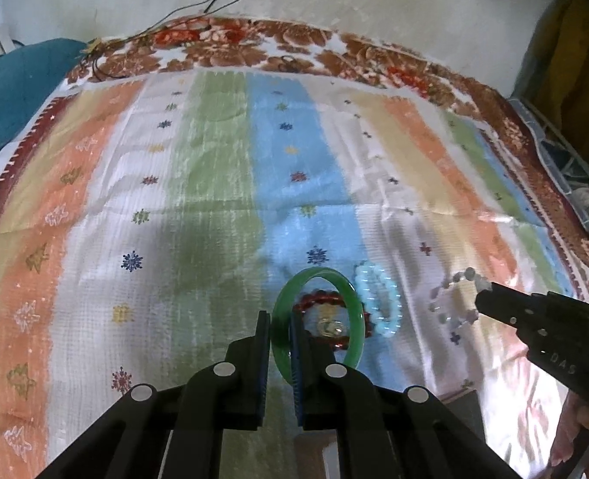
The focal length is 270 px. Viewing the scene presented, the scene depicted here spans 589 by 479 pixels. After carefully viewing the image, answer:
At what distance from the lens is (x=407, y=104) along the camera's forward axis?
22.75 inches

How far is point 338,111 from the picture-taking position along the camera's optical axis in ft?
1.500

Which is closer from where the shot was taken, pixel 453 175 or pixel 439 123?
pixel 453 175

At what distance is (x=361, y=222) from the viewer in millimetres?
309

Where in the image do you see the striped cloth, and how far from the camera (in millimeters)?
(209,151), 333 millimeters

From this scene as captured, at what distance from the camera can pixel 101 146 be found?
304 mm

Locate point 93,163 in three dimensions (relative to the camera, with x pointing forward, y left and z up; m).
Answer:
(0.285, 0.279, 0.113)

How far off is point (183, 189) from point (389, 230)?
9.86 inches

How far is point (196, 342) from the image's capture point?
0.198 metres

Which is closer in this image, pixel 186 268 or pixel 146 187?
pixel 186 268

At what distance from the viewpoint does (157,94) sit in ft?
1.317

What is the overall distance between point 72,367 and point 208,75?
1.843 ft

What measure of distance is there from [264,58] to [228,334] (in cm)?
64.4

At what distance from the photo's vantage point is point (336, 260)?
27.5 cm

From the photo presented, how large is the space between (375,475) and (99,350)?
23.0 centimetres

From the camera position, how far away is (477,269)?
0.310 meters

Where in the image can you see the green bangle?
[350, 298]

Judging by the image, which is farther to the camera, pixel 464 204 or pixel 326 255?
pixel 464 204

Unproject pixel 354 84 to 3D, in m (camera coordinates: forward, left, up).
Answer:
(0.575, -0.153, 0.388)
